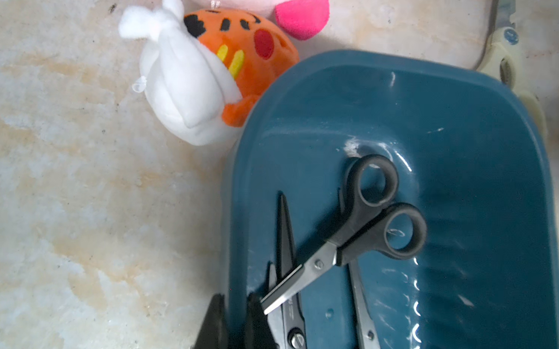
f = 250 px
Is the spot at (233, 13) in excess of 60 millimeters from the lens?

Yes.

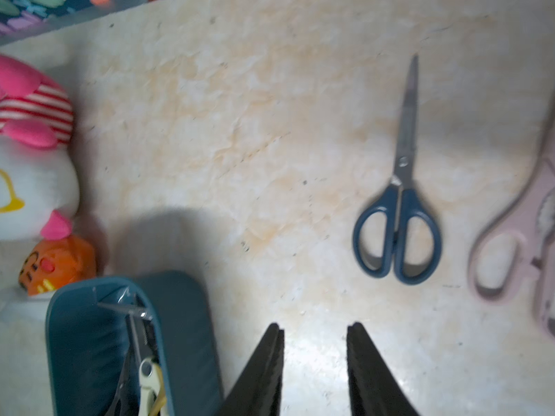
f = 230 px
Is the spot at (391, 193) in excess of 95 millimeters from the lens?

Yes.

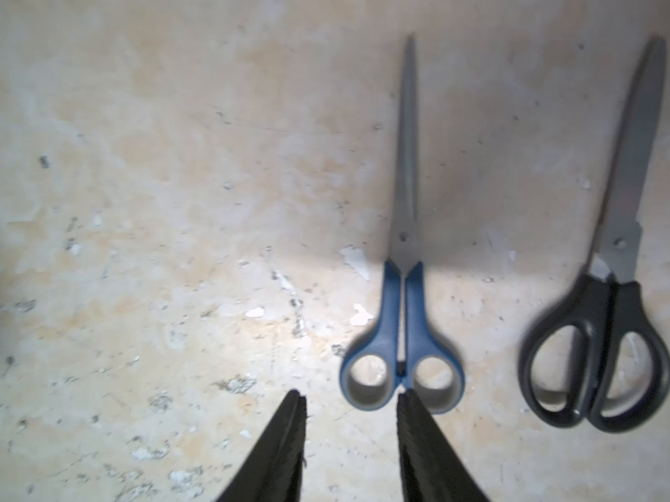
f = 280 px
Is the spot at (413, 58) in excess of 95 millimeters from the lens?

Yes.

